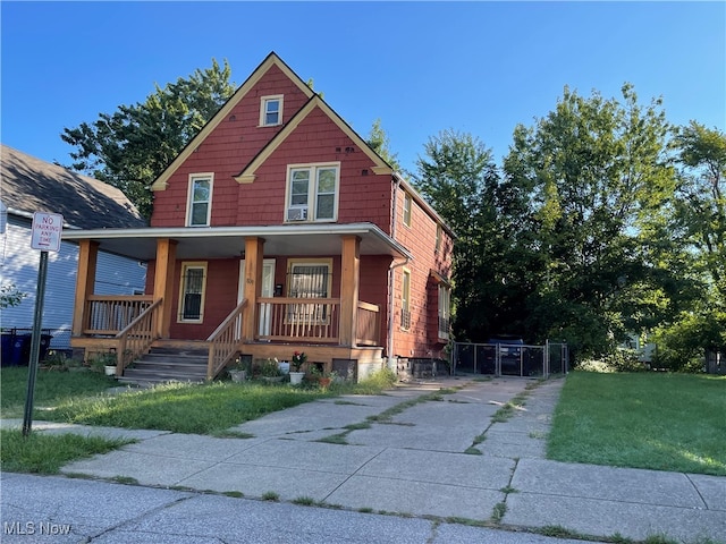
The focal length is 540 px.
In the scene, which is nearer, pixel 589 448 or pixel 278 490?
pixel 278 490

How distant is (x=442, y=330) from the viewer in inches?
793

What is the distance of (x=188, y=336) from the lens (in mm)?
16141

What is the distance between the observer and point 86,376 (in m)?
11.8

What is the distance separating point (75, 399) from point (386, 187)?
8.90 m

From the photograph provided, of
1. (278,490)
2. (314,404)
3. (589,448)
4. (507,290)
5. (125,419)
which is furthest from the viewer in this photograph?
(507,290)

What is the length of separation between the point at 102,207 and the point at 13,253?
18.6 feet

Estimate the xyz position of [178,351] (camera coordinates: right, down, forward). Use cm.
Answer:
(-441, 191, 1287)

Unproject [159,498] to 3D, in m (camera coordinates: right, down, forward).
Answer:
(-1.70, 1.89, 4.50)

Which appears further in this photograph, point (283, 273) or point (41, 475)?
point (283, 273)

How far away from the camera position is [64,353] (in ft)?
45.9

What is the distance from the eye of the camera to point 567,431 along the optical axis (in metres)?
7.11

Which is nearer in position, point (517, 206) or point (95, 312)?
point (95, 312)

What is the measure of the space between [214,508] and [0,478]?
2.30 metres

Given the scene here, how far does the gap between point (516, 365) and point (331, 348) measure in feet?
33.4

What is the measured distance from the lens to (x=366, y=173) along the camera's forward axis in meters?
14.8

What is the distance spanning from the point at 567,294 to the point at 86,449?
21.6m

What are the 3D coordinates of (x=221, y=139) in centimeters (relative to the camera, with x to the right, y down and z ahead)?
(-447, -419, 1705)

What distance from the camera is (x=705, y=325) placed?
78.5 ft

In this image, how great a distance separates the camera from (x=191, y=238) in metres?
13.2

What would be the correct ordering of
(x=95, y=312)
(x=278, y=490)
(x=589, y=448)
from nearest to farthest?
(x=278, y=490) < (x=589, y=448) < (x=95, y=312)

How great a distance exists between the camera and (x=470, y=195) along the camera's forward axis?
2584 centimetres

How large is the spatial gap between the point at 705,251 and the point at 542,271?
8.87 m
